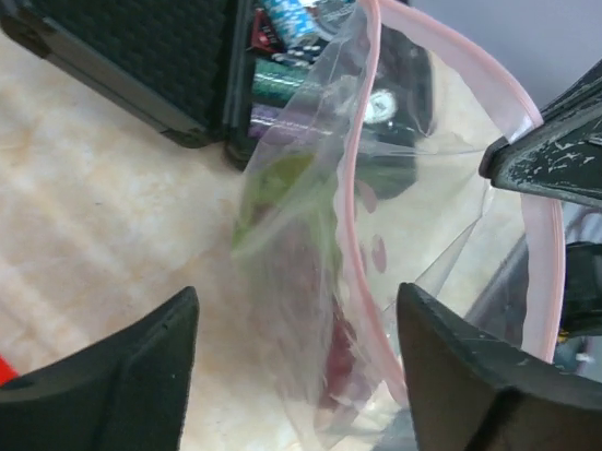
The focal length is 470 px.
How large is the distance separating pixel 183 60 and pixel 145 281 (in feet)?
0.699

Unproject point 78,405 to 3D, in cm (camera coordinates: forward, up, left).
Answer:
(7.0, -2.7, 3.3)

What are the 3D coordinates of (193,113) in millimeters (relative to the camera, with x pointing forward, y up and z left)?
(449, 107, 102)

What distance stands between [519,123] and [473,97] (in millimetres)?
20

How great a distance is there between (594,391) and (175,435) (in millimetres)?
97

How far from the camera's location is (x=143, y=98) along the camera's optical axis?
39.2 cm

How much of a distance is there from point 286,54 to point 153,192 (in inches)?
7.97

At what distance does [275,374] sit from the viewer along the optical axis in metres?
0.453

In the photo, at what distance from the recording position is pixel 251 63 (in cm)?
50.0

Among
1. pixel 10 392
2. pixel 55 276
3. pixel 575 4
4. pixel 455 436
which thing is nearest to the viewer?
pixel 10 392

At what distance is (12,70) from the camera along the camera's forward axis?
1.542 ft

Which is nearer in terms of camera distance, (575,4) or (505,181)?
(505,181)

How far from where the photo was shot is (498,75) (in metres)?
0.168

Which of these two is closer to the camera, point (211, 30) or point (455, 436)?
point (455, 436)

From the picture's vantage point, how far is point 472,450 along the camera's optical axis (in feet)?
0.285

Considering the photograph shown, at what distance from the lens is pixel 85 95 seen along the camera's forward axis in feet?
1.592

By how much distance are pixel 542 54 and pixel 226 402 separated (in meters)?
0.635

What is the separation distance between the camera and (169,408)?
0.116 meters

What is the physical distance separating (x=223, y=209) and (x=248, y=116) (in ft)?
0.322

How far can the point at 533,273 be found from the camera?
190 mm

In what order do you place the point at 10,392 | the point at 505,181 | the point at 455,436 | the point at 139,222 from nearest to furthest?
the point at 10,392 < the point at 455,436 < the point at 505,181 < the point at 139,222

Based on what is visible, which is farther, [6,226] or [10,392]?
[6,226]

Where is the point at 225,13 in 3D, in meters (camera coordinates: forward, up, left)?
(0.516, 0.231, 0.082)
